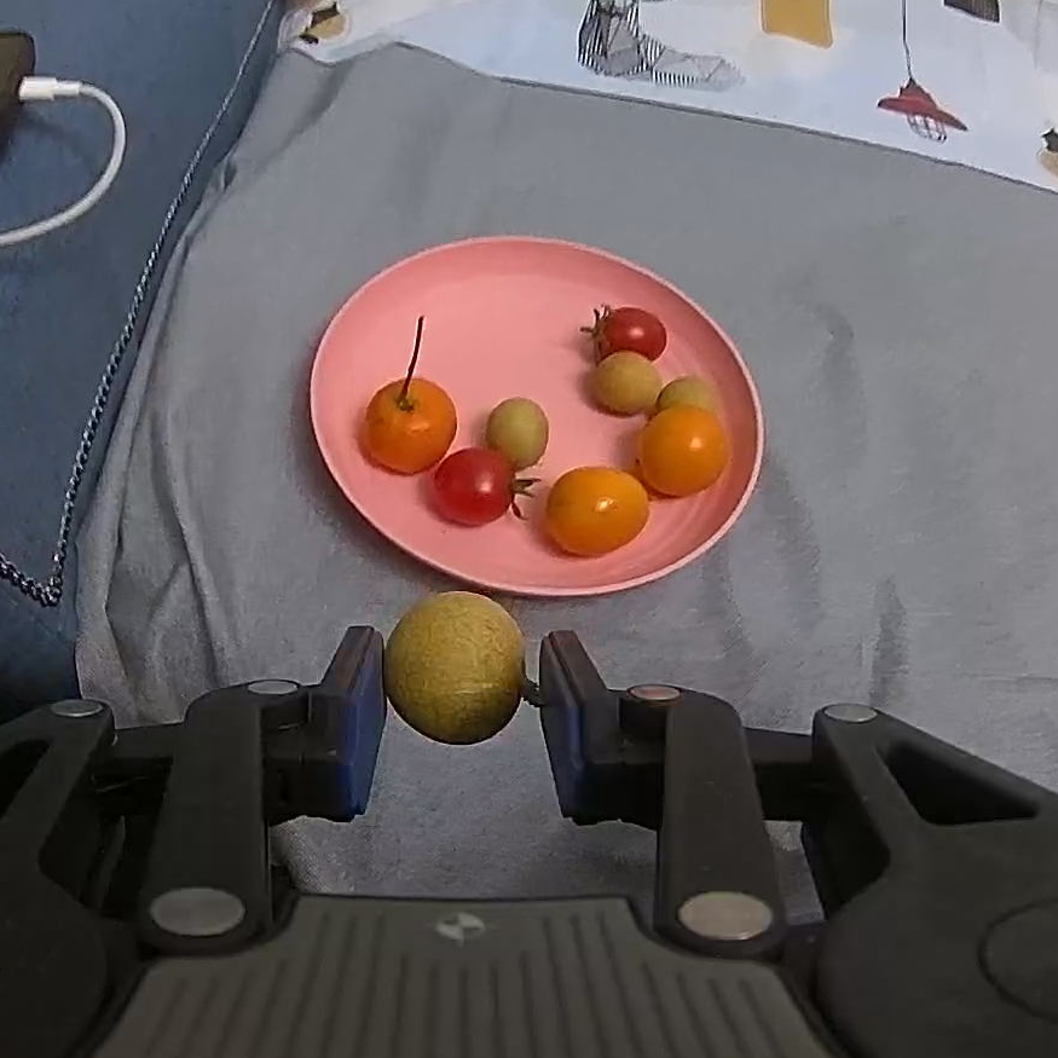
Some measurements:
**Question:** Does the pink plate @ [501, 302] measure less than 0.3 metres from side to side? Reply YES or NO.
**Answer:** YES.

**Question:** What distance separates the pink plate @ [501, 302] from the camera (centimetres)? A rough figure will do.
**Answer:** About 44 centimetres from the camera.

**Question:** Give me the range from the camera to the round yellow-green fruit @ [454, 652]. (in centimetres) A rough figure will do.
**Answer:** Depth: 14 centimetres.

